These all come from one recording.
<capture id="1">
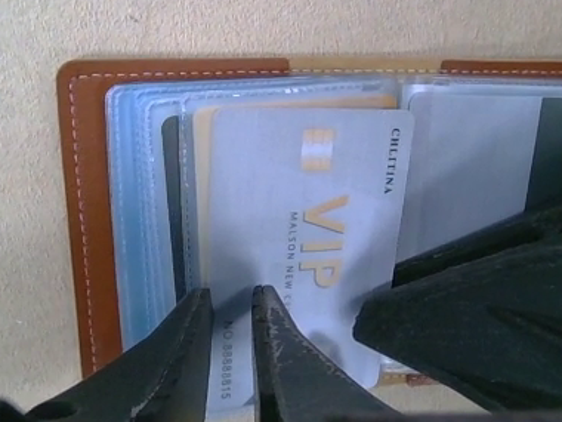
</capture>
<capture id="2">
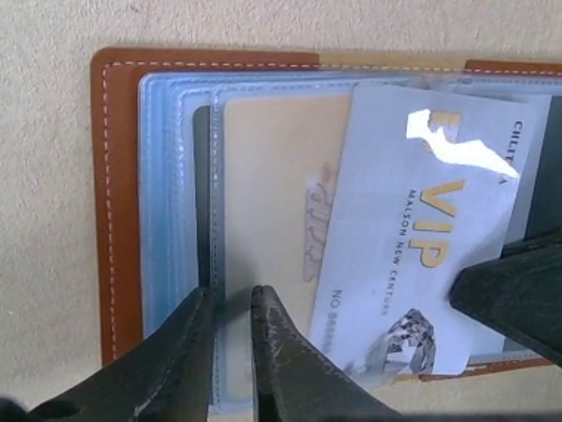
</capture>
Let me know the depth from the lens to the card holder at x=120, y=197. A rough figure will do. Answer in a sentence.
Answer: Looking through the camera, the card holder at x=120, y=197 is about 142 mm away.
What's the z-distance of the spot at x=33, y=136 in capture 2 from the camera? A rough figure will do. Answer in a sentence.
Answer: The spot at x=33, y=136 in capture 2 sits 140 mm from the camera.
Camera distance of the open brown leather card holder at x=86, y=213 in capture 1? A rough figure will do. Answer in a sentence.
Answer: From where the picture was taken, the open brown leather card holder at x=86, y=213 in capture 1 is about 148 mm away.
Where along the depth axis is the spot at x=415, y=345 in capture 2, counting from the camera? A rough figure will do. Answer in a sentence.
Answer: The z-distance from the camera to the spot at x=415, y=345 in capture 2 is 173 mm.
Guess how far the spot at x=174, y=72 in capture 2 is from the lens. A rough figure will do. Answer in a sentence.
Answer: The range from the camera to the spot at x=174, y=72 in capture 2 is 139 mm.
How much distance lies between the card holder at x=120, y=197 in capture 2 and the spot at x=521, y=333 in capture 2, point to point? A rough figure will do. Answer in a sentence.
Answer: distance from the card holder at x=120, y=197 in capture 2 to the spot at x=521, y=333 in capture 2 is roughly 115 mm
